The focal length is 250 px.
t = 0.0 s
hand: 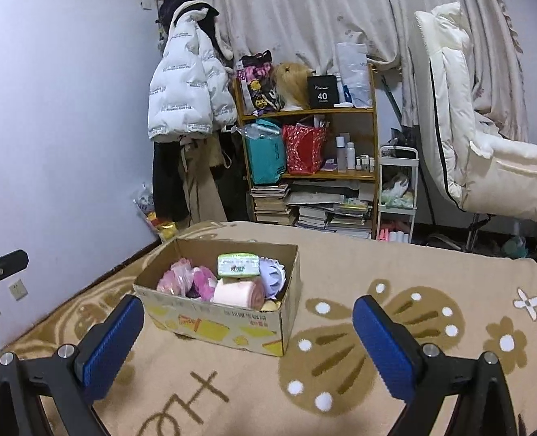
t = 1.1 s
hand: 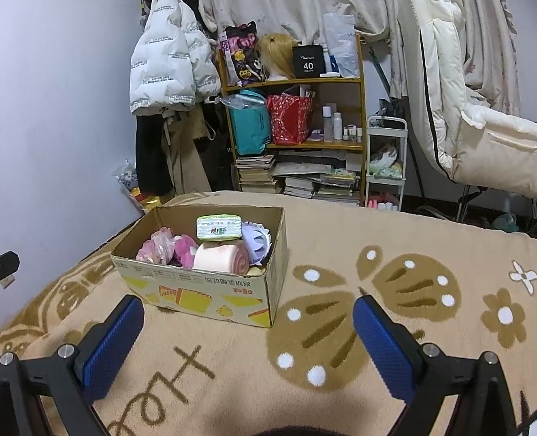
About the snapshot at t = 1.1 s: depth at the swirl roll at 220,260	0.288 m
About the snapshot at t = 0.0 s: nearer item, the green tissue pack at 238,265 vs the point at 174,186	the green tissue pack at 238,265
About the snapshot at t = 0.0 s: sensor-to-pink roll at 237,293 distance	0.308 m
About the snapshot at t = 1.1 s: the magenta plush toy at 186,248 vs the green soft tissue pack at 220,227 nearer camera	the green soft tissue pack
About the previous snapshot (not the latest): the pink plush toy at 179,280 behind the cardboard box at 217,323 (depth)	0.080 m
